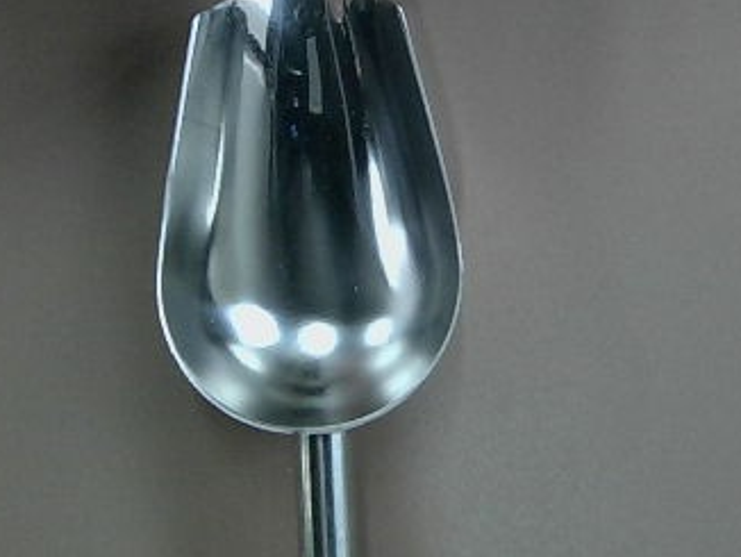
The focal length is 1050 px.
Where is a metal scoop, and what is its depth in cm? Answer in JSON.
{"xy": [310, 269], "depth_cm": 33.9}
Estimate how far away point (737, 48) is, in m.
0.36
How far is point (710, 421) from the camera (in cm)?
37.4
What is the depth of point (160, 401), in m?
0.38
